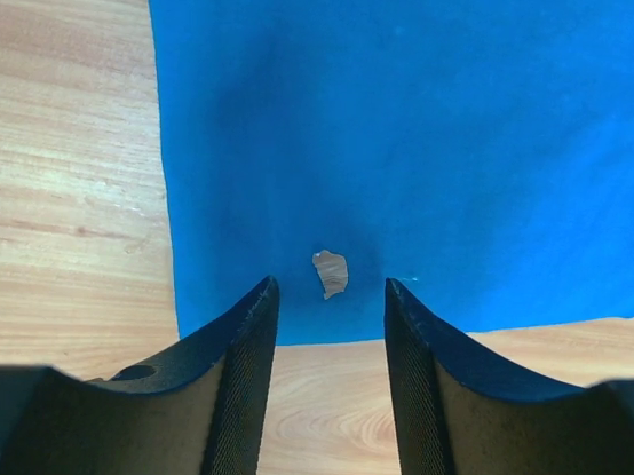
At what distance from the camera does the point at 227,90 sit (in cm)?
12.9

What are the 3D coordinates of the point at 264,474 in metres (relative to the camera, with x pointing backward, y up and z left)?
(-0.225, -0.118, 0.026)

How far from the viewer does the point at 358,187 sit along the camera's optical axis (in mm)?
148

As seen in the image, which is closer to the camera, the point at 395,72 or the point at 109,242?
the point at 395,72

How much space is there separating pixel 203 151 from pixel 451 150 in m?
0.079

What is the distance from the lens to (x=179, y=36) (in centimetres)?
12.3

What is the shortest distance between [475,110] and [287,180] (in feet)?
0.210

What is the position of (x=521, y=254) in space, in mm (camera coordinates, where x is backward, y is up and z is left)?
(-164, -6, -76)

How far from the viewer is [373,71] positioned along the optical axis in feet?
0.430

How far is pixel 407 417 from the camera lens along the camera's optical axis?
96mm

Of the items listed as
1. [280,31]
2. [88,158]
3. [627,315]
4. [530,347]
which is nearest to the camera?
[280,31]

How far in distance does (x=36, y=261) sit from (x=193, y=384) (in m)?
0.125

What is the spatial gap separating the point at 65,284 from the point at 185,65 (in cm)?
9.4

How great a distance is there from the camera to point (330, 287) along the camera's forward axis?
162mm

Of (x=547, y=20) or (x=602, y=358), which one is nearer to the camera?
(x=547, y=20)

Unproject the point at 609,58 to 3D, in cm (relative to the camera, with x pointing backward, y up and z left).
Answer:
(-13.9, 5.8, -9.5)

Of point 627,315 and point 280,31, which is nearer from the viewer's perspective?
point 280,31

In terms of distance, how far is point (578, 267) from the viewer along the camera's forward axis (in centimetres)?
17.1

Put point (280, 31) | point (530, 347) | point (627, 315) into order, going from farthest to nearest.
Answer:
point (530, 347), point (627, 315), point (280, 31)

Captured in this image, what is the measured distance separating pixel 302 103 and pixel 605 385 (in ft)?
0.379

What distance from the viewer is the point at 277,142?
137 millimetres

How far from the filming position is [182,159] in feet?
0.454

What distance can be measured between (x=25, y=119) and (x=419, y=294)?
14.3 centimetres
